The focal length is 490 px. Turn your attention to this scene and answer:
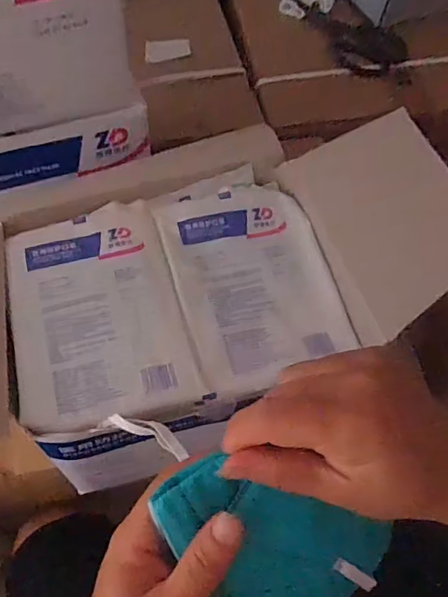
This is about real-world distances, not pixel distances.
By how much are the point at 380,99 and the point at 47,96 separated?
0.577 meters

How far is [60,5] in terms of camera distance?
37.5cm

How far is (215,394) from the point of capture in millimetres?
352

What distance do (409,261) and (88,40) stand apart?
30.4 centimetres

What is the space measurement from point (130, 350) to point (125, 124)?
0.795 feet

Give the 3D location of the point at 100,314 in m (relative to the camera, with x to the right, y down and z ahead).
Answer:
(-0.094, 0.013, 0.367)

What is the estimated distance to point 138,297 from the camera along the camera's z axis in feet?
1.233

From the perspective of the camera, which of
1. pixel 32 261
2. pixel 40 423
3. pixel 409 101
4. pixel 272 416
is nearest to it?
pixel 272 416

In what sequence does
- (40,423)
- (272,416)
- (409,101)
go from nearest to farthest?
(272,416) < (40,423) < (409,101)

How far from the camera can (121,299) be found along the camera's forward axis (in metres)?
0.374

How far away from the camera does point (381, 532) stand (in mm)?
267

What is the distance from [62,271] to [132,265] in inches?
2.17

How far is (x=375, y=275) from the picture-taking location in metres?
0.402

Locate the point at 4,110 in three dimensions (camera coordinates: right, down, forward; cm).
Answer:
(-18.9, -15.8, 42.6)

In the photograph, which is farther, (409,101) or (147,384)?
(409,101)

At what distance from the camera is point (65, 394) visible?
33.1cm

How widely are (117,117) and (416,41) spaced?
596 mm

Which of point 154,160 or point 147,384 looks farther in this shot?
point 154,160

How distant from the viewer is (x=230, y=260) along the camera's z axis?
0.418 meters

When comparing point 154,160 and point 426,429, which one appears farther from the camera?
point 154,160

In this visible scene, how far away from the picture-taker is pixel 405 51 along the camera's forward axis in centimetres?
82.6

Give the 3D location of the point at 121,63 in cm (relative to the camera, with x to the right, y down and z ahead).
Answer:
(-9.1, -20.1, 44.4)

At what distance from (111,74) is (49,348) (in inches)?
9.75
